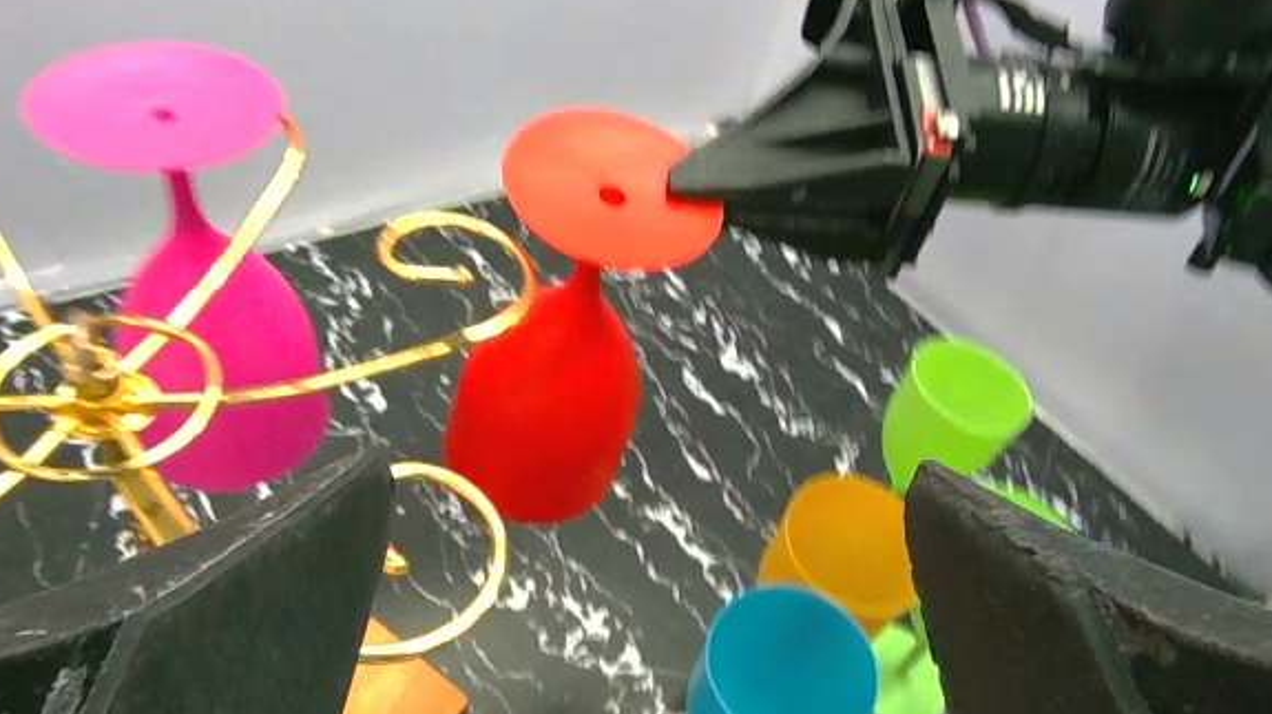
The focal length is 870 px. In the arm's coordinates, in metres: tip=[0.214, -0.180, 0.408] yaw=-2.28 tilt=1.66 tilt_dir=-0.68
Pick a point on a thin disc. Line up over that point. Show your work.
Thin disc: at (611, 189)
Where the gripper would land: below the picture
Gap right in the picture: about -0.002 m
Gap up in the picture: about 0.153 m
Picture right, in the arm's axes = (cos(yaw), sin(yaw)) = (cos(-2.28), sin(-2.28)) = (-0.651, -0.759)
Picture up, in the arm's axes = (-sin(yaw), cos(yaw)) = (0.759, -0.651)
Move = gap right * picture right + gap up * picture up = -0.002 * (-0.651, -0.759) + 0.153 * (0.759, -0.651) = (0.117, -0.098) m
New position = tip + move = (0.214, -0.180) + (0.117, -0.098) = (0.331, -0.278) m
Distance to move = sqrt(0.117^2 + (-0.098)^2) = 0.153 m
Lined up before moving (within 0.02 m)? 0.153 >= 0.02, so no
